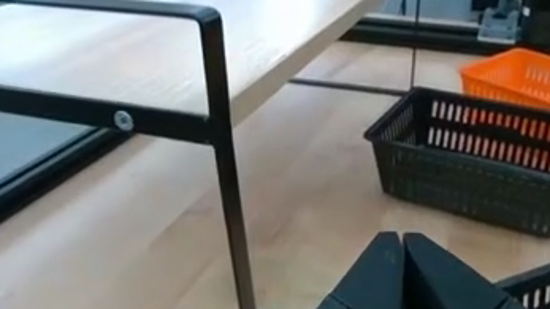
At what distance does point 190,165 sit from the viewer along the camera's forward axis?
1.490ft

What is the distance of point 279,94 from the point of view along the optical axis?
584mm

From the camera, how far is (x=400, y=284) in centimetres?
7.9

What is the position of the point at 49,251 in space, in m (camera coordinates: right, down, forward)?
(-0.148, 0.065, 0.365)

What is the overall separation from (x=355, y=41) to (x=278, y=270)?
500 mm

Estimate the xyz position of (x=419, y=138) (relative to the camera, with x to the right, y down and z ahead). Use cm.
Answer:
(12.9, -1.4, 44.5)

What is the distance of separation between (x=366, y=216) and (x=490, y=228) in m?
0.089

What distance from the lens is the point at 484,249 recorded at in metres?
0.329

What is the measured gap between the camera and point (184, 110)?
182 mm

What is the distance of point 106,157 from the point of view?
1.556 feet

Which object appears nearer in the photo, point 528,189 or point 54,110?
point 54,110

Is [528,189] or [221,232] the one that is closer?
[528,189]

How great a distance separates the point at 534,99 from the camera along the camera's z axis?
0.411m

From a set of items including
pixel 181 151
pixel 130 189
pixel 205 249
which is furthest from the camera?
pixel 181 151

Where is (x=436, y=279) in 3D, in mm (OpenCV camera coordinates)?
(26, 20, 79)

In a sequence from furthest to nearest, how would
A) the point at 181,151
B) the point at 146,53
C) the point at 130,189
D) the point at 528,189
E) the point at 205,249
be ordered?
the point at 181,151 → the point at 130,189 → the point at 205,249 → the point at 528,189 → the point at 146,53

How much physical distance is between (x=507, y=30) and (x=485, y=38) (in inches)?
1.91

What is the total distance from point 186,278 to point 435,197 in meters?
0.180

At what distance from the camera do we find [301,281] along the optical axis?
31.9 centimetres

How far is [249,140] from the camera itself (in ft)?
1.601

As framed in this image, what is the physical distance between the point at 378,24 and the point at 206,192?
0.470m

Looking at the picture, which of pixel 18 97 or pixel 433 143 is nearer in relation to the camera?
pixel 18 97

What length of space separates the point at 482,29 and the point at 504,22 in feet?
0.151
